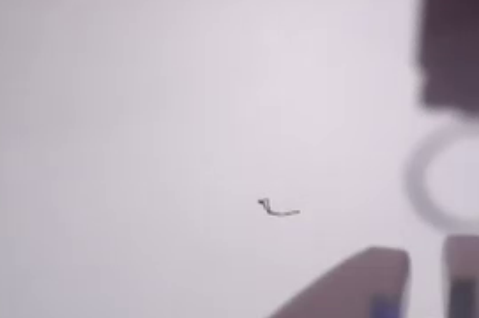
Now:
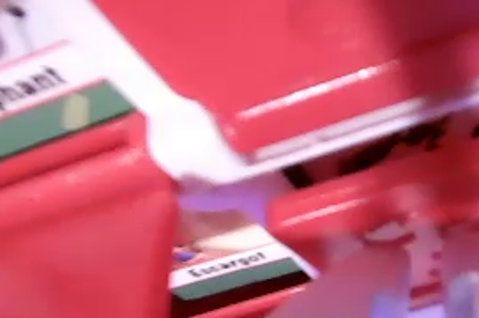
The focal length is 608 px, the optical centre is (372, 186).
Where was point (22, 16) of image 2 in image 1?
out of view
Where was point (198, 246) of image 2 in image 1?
out of view
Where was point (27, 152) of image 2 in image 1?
out of view
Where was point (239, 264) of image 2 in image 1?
out of view
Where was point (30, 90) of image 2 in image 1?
out of view
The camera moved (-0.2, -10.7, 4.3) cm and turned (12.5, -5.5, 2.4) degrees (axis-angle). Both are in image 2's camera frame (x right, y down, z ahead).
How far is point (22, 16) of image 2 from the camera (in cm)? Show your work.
Match in image 1: out of view, so can't triangulate
Depth by eye ≈ 4.8 cm
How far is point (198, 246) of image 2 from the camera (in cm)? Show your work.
Match in image 1: out of view, so can't triangulate
Depth by eye ≈ 8.1 cm
